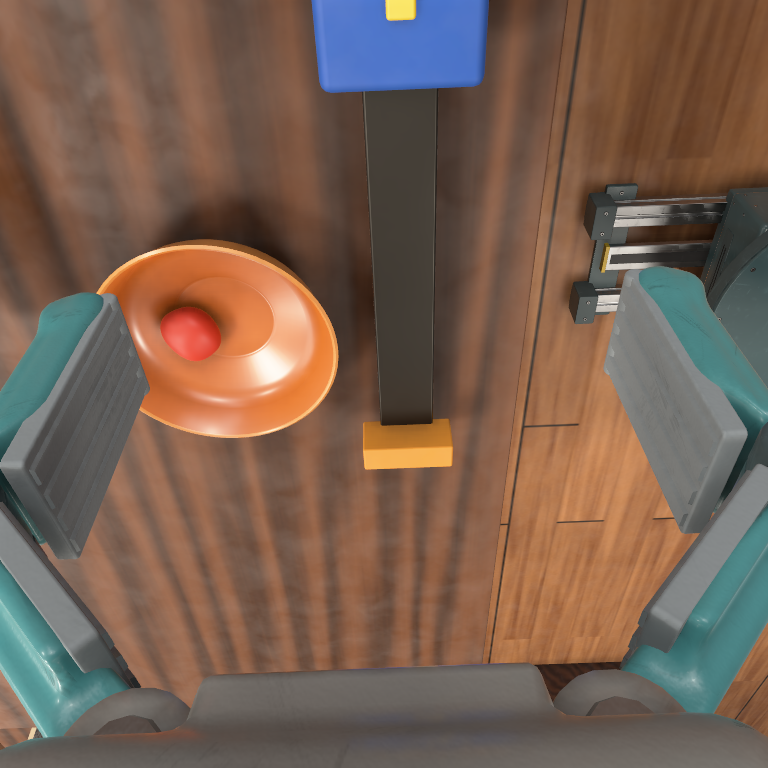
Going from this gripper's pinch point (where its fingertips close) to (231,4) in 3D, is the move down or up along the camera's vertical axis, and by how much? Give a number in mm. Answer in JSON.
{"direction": "up", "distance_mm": 208}

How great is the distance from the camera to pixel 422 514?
0.707 meters

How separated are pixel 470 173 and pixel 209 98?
6.94 inches

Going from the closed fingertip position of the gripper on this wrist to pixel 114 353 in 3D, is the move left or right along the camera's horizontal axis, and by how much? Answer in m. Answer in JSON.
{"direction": "left", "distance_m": 0.048}

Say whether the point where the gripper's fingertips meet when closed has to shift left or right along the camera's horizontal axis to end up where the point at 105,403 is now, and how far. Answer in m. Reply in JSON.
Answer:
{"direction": "left", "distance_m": 0.049}

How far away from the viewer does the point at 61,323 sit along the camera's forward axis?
11.9cm

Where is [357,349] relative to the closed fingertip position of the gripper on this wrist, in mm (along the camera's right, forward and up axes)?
(-20, 422, 18)

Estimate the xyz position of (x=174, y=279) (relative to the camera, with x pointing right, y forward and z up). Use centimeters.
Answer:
(-15.5, 49.6, 7.7)

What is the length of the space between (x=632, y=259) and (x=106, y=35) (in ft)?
3.821

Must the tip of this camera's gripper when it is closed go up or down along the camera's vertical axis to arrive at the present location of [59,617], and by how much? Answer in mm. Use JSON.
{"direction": "down", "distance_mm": 38}

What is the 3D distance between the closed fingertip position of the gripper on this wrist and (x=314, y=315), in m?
0.377

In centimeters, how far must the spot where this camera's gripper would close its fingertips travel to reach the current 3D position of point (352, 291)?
38.9

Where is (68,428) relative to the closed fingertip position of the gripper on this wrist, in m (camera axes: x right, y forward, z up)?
(-0.048, -0.029, -0.018)

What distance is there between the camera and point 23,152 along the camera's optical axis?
44.3cm

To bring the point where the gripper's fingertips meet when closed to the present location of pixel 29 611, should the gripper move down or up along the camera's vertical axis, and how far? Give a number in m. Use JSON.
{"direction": "down", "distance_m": 0.038}

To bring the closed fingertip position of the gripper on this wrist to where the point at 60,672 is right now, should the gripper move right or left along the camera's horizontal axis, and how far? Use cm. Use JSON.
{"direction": "left", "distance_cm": 3.4}

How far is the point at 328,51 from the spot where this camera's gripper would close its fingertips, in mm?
261

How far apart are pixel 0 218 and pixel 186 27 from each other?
0.646 feet

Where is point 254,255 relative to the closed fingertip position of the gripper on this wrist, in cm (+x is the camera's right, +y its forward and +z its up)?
(-8.3, 30.7, 7.4)

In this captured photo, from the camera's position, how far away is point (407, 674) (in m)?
0.062
